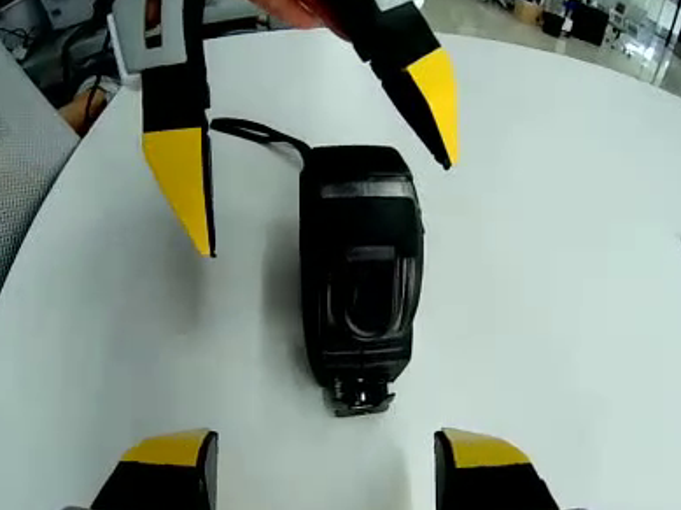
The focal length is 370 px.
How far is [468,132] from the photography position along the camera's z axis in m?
0.300

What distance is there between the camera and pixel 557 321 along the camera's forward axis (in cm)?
18.6

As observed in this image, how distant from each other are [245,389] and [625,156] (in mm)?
425

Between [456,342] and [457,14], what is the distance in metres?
4.164

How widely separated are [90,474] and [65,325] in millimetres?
91

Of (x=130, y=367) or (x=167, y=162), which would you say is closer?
(x=167, y=162)

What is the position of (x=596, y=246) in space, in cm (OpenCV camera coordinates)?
(18.6, -0.7, 22.4)

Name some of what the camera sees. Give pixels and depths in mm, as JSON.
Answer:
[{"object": "tape measure", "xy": [361, 270], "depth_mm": 124}]

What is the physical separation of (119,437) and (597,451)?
238mm

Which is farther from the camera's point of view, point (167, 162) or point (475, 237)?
point (475, 237)

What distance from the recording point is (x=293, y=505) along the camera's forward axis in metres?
0.128

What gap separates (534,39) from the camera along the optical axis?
2.997 m

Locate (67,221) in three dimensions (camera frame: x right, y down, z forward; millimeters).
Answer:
(-204, -26, 224)

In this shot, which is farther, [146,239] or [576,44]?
[576,44]

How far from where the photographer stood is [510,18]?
135.22 inches

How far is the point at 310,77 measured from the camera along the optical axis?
0.358 metres

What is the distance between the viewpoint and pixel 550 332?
0.598 feet

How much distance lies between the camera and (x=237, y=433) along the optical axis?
146mm
